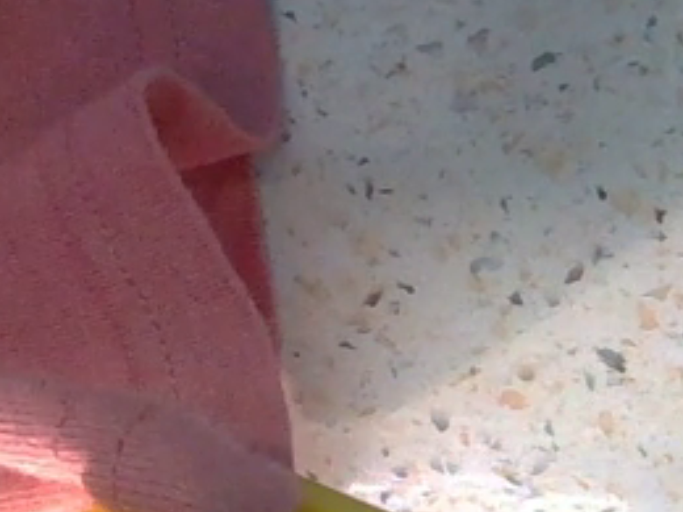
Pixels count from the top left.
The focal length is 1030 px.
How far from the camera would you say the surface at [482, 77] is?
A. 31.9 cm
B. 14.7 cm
B
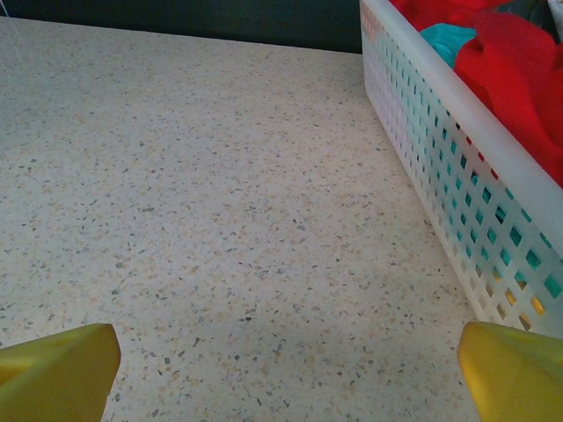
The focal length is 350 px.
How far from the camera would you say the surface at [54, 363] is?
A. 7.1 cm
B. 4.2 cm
A
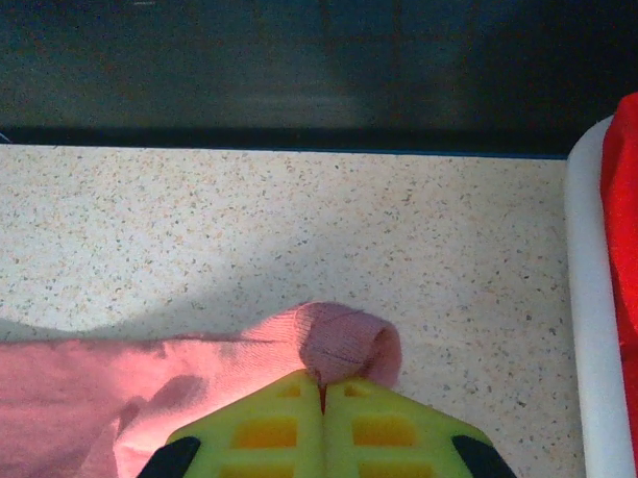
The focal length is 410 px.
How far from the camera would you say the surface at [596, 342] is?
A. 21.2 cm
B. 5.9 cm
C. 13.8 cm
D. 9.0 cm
C
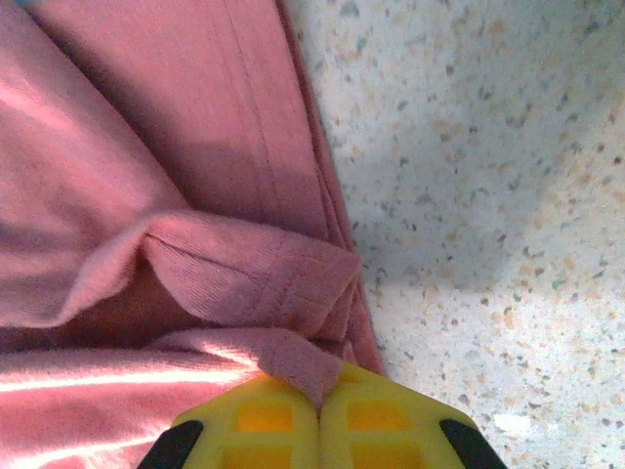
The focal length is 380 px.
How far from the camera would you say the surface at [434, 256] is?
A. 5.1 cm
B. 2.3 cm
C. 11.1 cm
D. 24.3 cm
C
